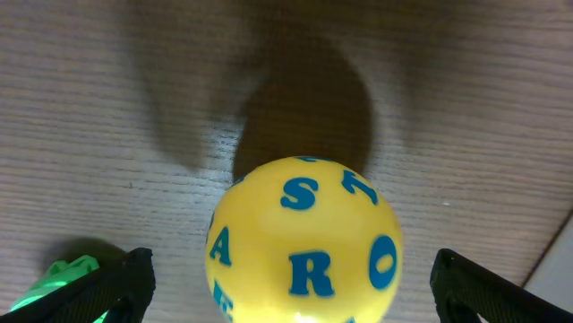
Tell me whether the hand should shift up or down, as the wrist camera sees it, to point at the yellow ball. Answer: up
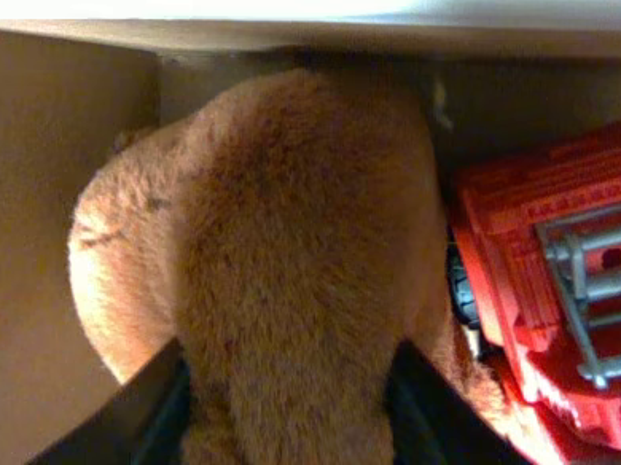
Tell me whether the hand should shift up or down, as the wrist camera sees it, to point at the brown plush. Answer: up
